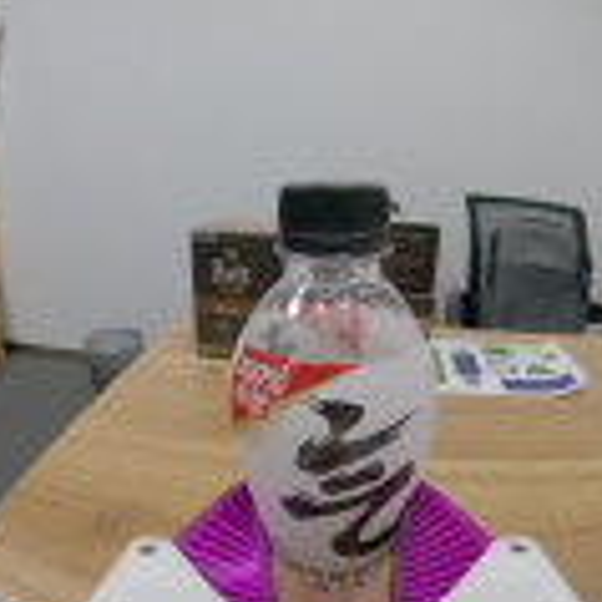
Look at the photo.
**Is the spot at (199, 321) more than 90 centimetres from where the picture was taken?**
no

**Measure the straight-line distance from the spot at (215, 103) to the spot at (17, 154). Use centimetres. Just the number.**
105.5

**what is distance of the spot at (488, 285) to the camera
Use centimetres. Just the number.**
114.9

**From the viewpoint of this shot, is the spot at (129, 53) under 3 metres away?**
yes

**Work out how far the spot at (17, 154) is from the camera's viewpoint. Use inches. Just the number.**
67.9

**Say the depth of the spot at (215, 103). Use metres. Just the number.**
1.580

